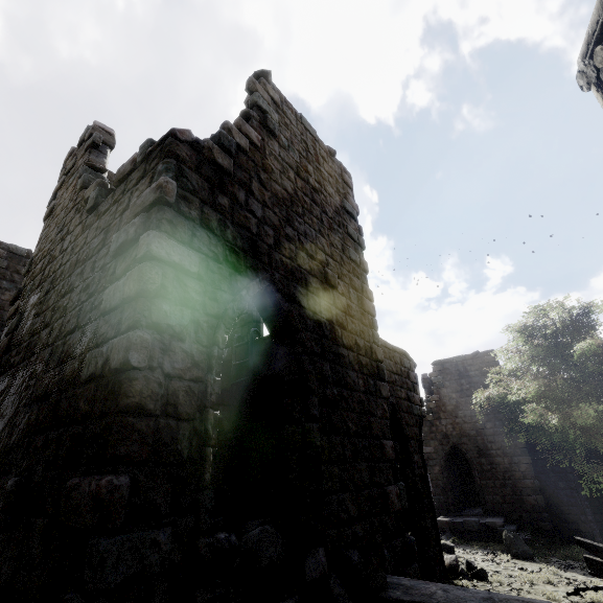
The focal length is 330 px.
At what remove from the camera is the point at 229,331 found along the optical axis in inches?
178

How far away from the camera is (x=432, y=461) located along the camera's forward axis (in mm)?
23021

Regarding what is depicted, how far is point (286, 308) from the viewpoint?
18.0 ft

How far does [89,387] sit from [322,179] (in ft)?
23.4

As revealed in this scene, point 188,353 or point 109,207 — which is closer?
point 188,353

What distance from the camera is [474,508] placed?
943 inches

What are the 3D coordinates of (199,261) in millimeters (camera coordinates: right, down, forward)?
(-1317, -519, 4260)

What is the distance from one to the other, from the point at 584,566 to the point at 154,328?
17284mm

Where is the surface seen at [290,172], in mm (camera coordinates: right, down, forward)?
(-251, -2796, 7216)

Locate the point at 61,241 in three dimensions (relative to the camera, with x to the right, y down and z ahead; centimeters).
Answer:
(-483, -121, 659)

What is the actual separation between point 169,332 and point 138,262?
35.7 inches

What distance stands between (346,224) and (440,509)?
2148cm

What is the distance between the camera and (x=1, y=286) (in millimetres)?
12978

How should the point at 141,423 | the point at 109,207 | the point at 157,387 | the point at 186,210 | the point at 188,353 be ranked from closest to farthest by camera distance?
the point at 141,423 → the point at 157,387 → the point at 188,353 → the point at 186,210 → the point at 109,207

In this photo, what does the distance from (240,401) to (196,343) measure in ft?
21.3

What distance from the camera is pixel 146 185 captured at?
14.9 ft

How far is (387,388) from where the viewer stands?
7.73 metres

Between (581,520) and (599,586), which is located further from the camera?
(581,520)

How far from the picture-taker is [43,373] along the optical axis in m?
4.58

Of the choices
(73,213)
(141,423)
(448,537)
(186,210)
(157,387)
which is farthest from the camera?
(448,537)

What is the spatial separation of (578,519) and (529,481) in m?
2.88

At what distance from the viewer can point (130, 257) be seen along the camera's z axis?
405 cm

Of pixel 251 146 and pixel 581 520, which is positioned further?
pixel 581 520
